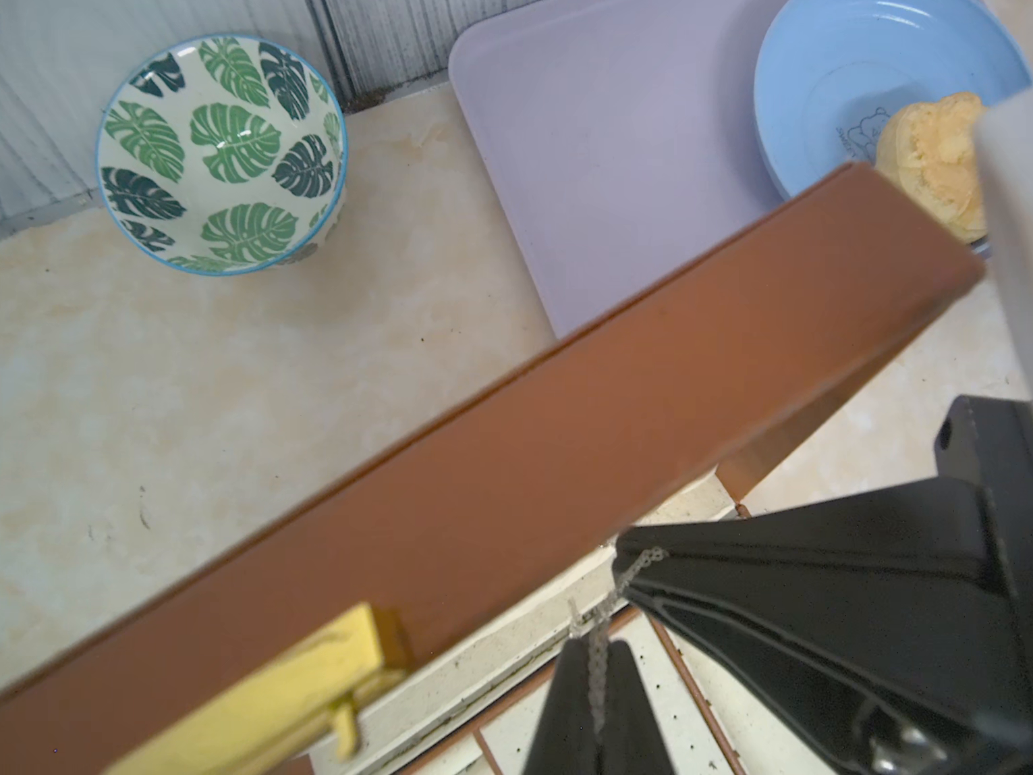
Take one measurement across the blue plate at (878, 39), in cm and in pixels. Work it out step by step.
Real size: about 17.2 cm
Edge pixels: (755, 111), (982, 5)
Apparent size = sqrt((982 - 755)^2 + (111 - 5)^2) = 251 px
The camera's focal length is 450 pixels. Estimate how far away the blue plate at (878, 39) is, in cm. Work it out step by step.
Distance from the camera = focal length * real size / apparent size = 450 * 17.2 / 251 = 30.8 cm
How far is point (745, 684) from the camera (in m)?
0.101
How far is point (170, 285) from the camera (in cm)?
27.3
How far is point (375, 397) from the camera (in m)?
0.273
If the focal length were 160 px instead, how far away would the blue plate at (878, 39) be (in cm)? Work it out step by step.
Distance from the camera = focal length * real size / apparent size = 160 * 17.2 / 251 = 11.0 cm
